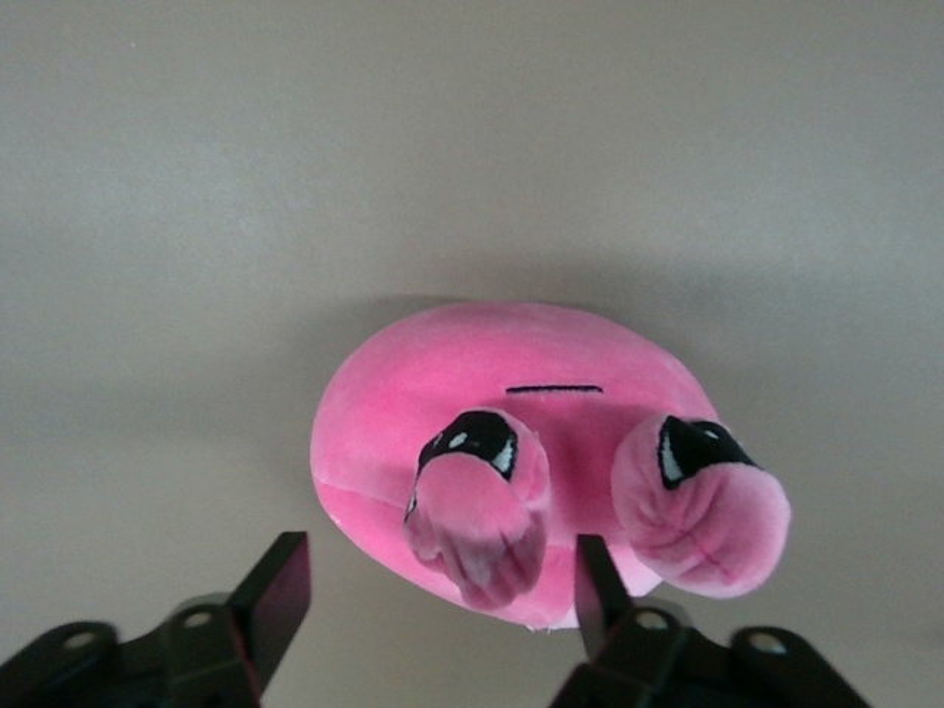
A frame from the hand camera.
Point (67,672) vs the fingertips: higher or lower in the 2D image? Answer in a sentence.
Point (67,672) is lower in the 2D image.
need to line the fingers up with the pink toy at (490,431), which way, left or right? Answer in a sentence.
The side of the gripper that the pink toy is on is the right.
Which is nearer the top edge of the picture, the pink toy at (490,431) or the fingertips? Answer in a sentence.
The pink toy at (490,431) is nearer the top of the picture than the fingertips.
